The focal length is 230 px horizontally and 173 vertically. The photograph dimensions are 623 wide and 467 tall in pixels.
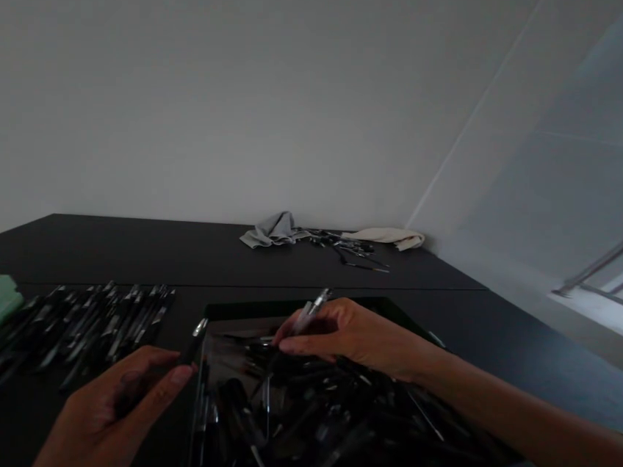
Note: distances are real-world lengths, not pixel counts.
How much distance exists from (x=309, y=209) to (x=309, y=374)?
0.80 meters

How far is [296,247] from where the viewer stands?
2.320 ft

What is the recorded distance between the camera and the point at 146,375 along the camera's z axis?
0.14 m

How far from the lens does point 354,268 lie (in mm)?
634

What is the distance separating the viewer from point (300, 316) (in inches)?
7.84

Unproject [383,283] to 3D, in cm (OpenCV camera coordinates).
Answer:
(17.5, 16.5, 58.9)

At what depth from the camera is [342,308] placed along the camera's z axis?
0.21 meters

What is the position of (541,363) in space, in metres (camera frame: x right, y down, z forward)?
(0.470, 0.358, 0.524)

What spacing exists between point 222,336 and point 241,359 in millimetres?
55

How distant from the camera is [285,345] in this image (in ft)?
0.61

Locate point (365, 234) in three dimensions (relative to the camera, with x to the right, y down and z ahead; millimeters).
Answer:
(196, 6, 887)

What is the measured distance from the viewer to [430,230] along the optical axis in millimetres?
866

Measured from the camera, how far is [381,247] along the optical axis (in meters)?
0.81

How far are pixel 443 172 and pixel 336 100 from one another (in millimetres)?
762

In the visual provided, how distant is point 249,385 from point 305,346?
0.534 feet

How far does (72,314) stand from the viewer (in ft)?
0.96
